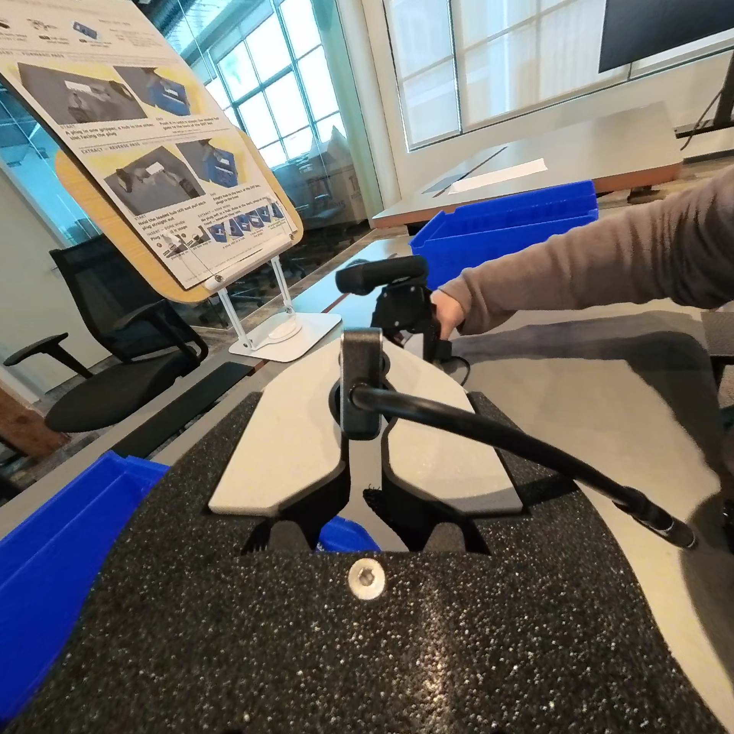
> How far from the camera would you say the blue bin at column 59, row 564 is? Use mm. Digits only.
261
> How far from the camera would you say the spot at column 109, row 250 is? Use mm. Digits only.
1343
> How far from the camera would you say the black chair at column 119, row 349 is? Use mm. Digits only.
1543
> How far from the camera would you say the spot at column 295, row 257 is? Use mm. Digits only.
3743
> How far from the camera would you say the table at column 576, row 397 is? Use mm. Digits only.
317
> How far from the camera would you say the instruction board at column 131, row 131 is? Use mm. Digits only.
444
